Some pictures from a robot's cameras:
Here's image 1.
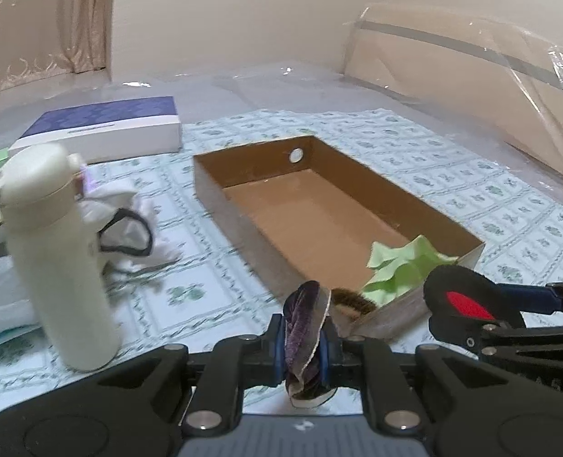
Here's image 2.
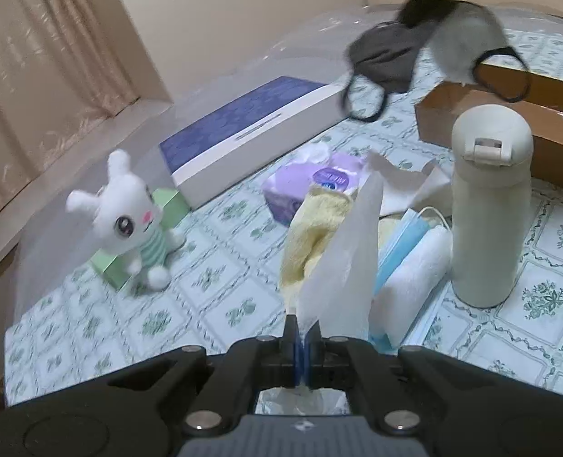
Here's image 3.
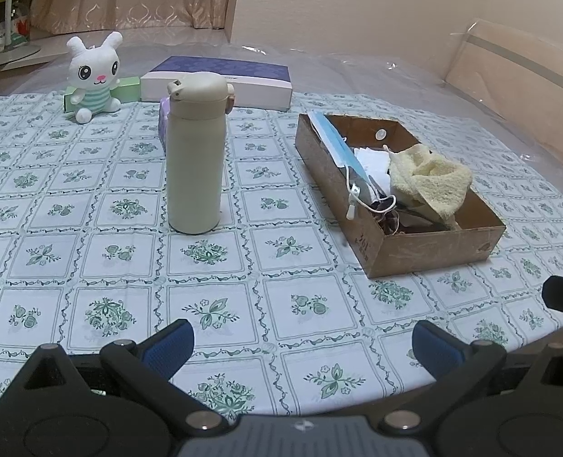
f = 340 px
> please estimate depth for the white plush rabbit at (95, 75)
0.56 m
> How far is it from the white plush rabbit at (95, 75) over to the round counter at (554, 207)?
1.11 m
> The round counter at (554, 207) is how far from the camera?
0.67 m
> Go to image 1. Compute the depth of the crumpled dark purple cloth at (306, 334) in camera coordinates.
0.13 m
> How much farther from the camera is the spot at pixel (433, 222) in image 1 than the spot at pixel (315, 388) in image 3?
0.12 m
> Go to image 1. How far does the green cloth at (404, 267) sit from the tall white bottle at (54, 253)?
0.30 m
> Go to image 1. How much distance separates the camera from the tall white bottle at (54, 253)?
0.19 m
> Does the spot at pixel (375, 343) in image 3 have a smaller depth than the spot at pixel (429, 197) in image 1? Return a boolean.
true
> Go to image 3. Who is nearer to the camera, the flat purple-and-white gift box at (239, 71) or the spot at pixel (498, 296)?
the spot at pixel (498, 296)
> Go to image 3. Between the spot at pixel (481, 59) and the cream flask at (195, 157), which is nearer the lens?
the cream flask at (195, 157)
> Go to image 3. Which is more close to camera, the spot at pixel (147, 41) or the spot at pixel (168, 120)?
the spot at pixel (168, 120)
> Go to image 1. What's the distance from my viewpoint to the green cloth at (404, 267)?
0.32 m
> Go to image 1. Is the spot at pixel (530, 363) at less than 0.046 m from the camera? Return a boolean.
false
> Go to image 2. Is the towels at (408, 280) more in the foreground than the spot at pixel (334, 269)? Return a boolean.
false
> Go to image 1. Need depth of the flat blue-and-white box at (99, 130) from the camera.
0.55 m
